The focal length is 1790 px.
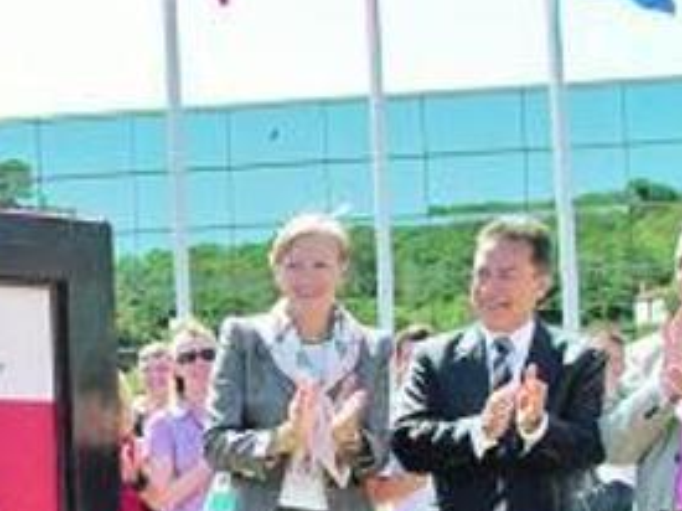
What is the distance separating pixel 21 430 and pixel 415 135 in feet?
139

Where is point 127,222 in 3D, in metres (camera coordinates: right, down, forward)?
(-5.51, -0.87, 46.11)

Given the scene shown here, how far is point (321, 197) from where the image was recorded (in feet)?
155

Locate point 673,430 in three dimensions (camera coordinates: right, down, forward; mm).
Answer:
(1052, 560, 5811)

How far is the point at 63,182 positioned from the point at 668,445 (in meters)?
42.6

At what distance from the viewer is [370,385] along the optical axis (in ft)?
19.0

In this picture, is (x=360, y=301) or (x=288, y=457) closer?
(x=288, y=457)

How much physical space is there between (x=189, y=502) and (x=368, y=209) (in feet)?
125

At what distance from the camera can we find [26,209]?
515 cm

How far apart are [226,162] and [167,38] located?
36787mm

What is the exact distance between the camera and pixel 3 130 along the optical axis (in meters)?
48.0

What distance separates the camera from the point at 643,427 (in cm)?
582

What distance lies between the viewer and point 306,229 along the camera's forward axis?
229 inches

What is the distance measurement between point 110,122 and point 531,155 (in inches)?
435

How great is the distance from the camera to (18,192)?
1695 inches

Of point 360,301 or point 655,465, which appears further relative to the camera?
point 360,301

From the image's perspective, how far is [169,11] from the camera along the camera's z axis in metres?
10.6

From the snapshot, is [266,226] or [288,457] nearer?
[288,457]

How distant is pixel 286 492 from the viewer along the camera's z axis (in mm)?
5664

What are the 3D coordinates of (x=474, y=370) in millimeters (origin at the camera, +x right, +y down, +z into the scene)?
(440, 384, 5991)

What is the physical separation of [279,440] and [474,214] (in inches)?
1629
